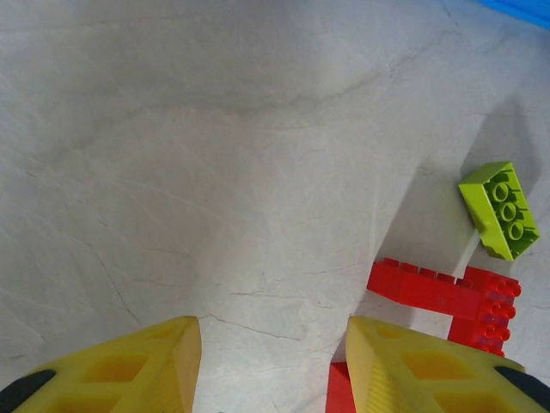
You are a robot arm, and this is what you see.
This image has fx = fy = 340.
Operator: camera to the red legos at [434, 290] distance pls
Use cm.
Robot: Roughly 20.2cm.
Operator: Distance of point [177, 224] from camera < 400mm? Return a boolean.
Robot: True
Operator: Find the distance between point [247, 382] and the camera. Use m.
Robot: Roughly 0.200m.
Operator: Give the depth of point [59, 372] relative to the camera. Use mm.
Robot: Roughly 62mm.
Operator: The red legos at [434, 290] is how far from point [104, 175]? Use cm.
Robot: Roughly 19.7cm.
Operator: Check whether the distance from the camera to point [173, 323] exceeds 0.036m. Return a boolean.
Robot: True
